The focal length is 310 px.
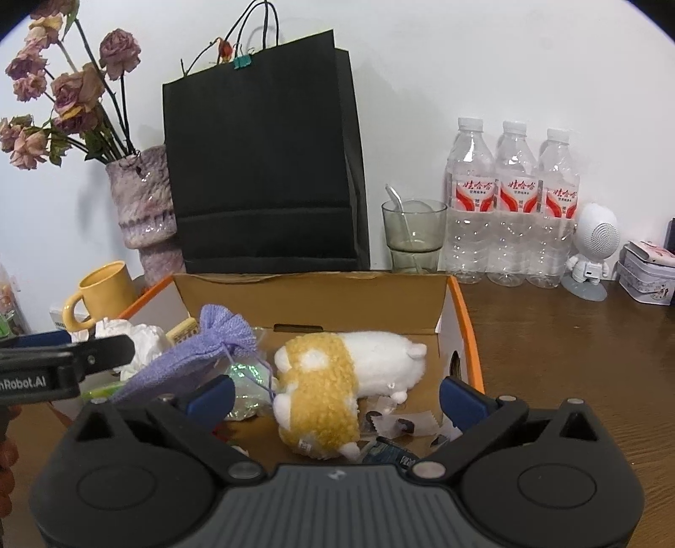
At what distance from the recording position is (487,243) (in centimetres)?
37.9

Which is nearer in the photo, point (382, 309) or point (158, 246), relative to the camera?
point (382, 309)

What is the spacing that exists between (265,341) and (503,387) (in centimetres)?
25.1

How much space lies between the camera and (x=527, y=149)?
0.315 metres

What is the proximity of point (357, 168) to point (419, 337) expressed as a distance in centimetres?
21.3

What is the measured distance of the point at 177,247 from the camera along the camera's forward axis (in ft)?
1.502

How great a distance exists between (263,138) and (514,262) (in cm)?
36.2

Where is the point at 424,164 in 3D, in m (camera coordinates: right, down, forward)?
(0.120, -0.193, 0.395)

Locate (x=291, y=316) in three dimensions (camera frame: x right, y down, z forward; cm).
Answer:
(-5.2, 1.4, 34.8)

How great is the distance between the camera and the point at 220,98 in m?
0.302

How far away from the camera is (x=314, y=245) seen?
365mm

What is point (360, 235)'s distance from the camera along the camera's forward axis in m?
0.378

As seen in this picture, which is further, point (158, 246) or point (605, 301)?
point (158, 246)

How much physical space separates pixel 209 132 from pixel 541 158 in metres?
0.431

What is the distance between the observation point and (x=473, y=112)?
0.336 meters

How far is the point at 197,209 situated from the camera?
37.8 centimetres

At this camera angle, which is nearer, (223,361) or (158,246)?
(223,361)
